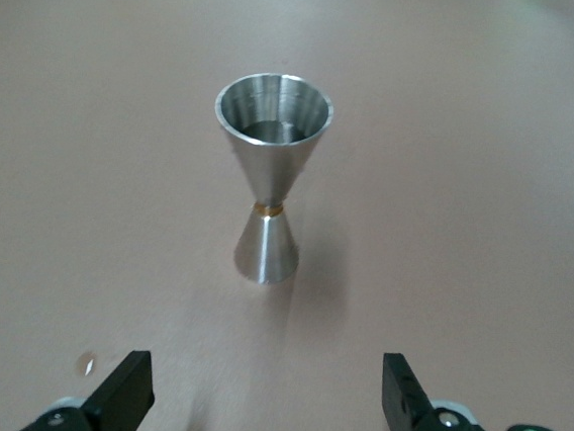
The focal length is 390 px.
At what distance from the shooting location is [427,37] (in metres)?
0.456

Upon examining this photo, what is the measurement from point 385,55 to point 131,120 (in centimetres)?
27.3

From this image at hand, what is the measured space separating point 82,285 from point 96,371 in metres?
0.052

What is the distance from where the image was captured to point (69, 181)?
0.274 meters

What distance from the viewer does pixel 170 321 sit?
0.216 meters

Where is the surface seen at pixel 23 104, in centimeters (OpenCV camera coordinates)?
(-21.6, -9.1, 32.2)

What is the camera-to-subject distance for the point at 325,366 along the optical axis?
0.678 feet

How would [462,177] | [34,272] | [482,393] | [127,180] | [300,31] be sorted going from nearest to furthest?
[482,393]
[34,272]
[127,180]
[462,177]
[300,31]

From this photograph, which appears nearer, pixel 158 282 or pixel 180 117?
pixel 158 282

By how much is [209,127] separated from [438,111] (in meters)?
0.212

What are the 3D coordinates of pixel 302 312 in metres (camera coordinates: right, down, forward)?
(0.009, 0.055, 0.225)

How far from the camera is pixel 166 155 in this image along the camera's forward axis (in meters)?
0.297

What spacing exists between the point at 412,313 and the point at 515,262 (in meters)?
0.088

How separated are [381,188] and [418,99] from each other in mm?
133

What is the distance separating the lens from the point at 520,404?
0.660ft

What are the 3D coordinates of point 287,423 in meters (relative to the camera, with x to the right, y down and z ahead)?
(0.000, 0.100, 0.188)

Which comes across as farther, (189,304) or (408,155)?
(408,155)

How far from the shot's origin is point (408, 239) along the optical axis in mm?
265

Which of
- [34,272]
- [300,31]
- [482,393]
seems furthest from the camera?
[300,31]

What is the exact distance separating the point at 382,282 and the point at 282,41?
0.298 meters

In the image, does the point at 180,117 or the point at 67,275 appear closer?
the point at 67,275

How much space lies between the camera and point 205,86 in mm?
357

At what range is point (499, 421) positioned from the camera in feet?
0.639
